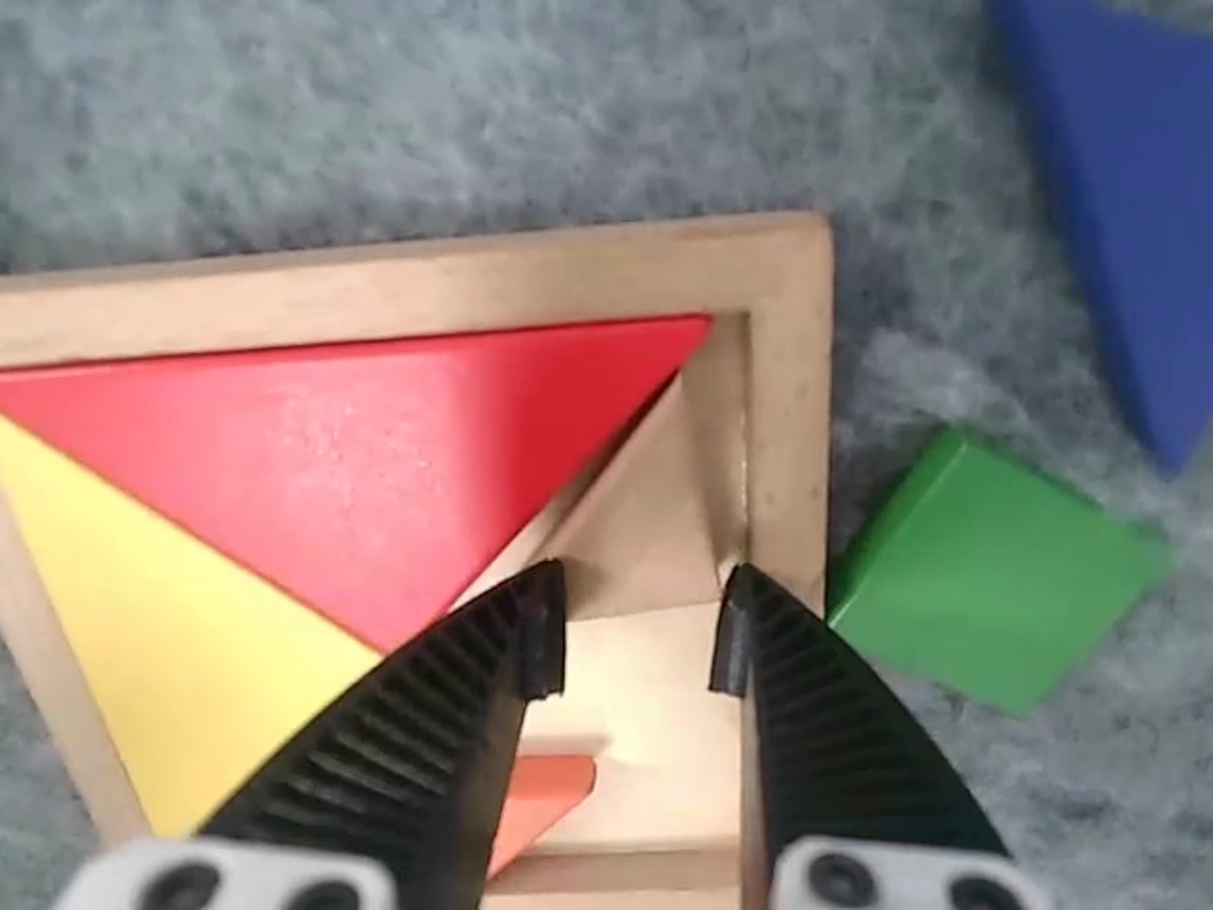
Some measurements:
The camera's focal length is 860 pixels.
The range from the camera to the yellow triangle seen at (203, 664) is 13 cm.
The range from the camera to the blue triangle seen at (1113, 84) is 9 cm.
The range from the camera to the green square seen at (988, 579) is 12 cm.
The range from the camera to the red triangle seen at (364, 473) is 12 cm.
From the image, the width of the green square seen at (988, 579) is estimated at 4 cm.
